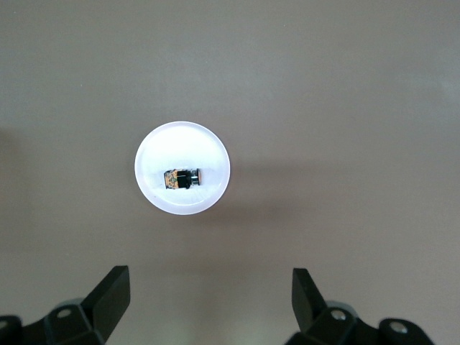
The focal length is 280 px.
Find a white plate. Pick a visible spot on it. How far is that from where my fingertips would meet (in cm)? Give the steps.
Where the fingertips would meet: pixel (213, 274), depth ≈ 16.4 cm
White plate: pixel (181, 144), depth ≈ 55.0 cm
Forward = object depth - fingertip depth = 55.0 - 16.4 = 38.6 cm
Right of the fingertips ≈ -8.8 cm
Down from the fingertips ≈ -11.8 cm
Distance = √(forward² + right² + down²) = √(38.6² + (-8.8)² + (-11.8)²) = 41.3 cm
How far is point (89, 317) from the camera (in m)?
0.112
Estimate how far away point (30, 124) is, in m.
0.535
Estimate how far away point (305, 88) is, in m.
0.542
